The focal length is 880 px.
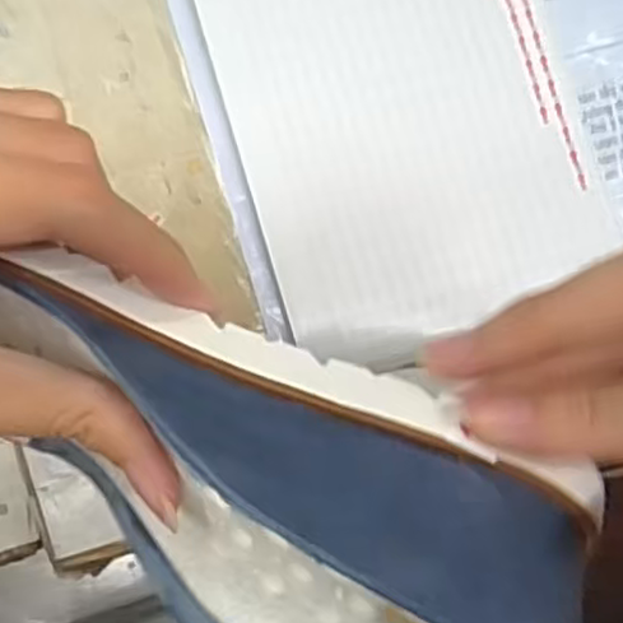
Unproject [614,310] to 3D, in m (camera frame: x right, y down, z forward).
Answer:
(0.058, 0.000, 0.175)

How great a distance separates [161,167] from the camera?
1.249 feet

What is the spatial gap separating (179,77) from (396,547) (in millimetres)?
273

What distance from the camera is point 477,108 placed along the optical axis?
1.298 ft

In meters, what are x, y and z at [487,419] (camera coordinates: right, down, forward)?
(0.036, 0.023, 0.185)

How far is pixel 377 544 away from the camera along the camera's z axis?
16.9 centimetres

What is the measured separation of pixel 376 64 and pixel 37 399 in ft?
0.83

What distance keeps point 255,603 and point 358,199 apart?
8.45 inches

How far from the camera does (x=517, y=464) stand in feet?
0.61

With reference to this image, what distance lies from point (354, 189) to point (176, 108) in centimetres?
8.6

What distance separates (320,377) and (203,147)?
212mm

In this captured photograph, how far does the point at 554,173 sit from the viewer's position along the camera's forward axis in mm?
399

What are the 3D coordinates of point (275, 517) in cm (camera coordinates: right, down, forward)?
(-0.7, 4.1, 17.1)

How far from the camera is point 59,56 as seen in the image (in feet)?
1.24

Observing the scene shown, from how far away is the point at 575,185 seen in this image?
0.40 meters

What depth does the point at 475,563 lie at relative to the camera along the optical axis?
17.0cm

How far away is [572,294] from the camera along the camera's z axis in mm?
178
